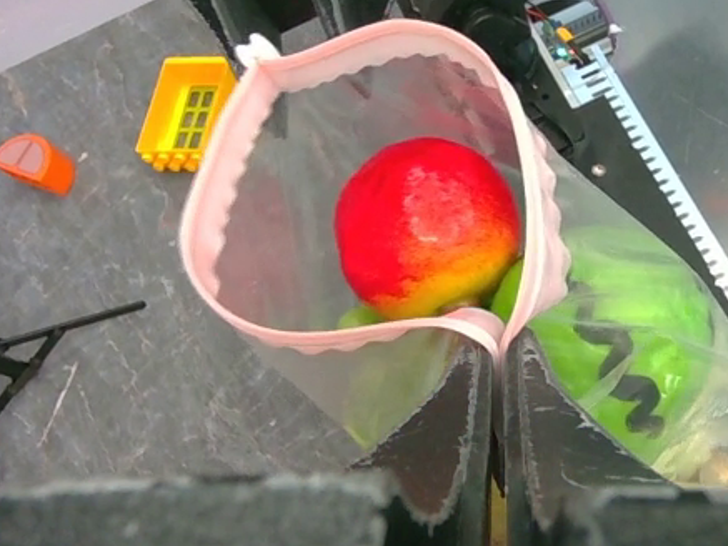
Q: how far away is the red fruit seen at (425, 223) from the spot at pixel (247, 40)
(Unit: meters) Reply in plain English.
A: The spot at pixel (247, 40) and the red fruit seen at (425, 223) sit about 0.157 metres from each other.
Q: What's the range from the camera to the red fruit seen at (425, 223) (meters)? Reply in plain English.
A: From where the picture was taken, the red fruit seen at (425, 223) is about 0.170 metres away.
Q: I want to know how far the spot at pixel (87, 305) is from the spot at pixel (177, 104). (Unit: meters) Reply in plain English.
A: Taking depth into account, the spot at pixel (87, 305) and the spot at pixel (177, 104) are 0.195 metres apart.
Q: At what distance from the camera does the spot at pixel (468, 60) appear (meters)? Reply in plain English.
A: The spot at pixel (468, 60) has a depth from the camera of 0.159 metres.
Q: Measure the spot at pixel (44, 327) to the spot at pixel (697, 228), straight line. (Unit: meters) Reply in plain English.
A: A straight line from the spot at pixel (44, 327) to the spot at pixel (697, 228) would be 0.510 metres long.
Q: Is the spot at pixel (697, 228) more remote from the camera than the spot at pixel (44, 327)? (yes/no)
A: No
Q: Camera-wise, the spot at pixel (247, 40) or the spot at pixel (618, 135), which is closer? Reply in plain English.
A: Weighing the spot at pixel (247, 40) against the spot at pixel (618, 135) for camera distance, the nearer is the spot at pixel (247, 40).
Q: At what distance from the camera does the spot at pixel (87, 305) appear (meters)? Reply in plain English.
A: Looking through the camera, the spot at pixel (87, 305) is about 0.667 metres away.
